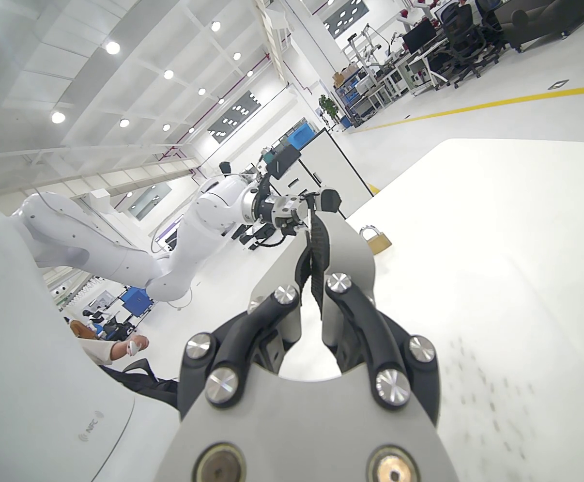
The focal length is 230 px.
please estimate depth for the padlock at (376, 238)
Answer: ~45.1 cm
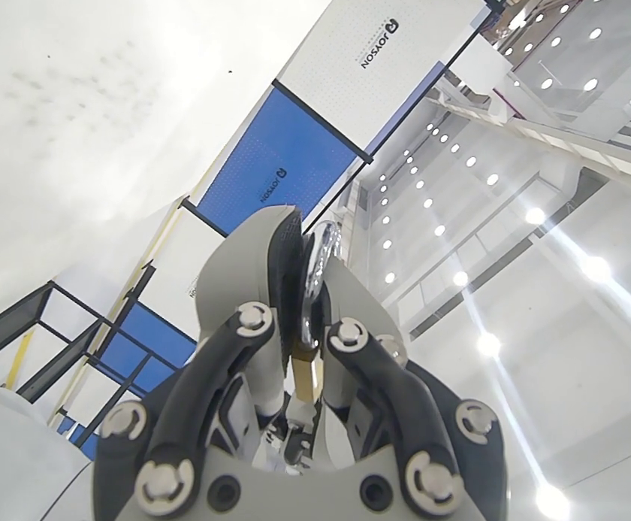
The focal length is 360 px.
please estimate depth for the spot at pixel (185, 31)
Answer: ~24.7 cm
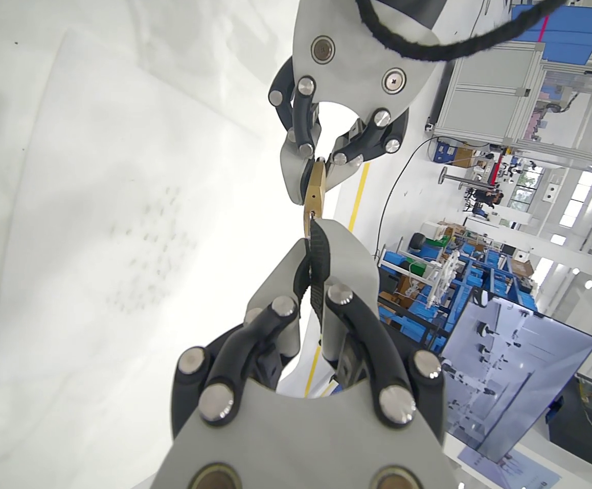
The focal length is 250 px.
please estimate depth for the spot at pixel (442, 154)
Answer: ~329.1 cm
